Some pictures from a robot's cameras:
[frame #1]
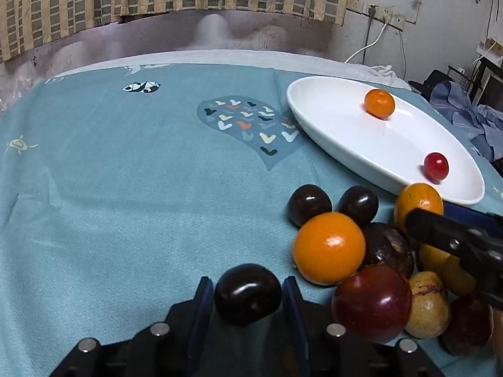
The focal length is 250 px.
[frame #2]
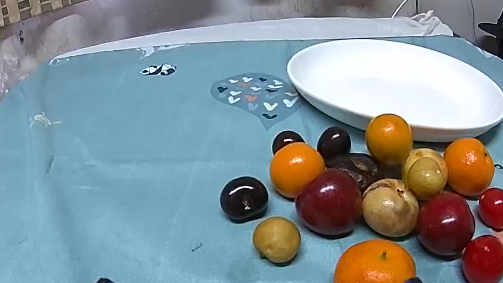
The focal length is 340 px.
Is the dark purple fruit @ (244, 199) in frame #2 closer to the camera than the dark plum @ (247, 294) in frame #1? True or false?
False

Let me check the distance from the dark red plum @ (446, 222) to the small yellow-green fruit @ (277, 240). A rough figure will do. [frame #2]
Approx. 100 mm

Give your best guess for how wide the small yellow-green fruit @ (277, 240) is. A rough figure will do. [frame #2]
Approx. 29 mm

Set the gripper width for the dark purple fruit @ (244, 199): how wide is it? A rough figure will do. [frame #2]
Approx. 32 mm

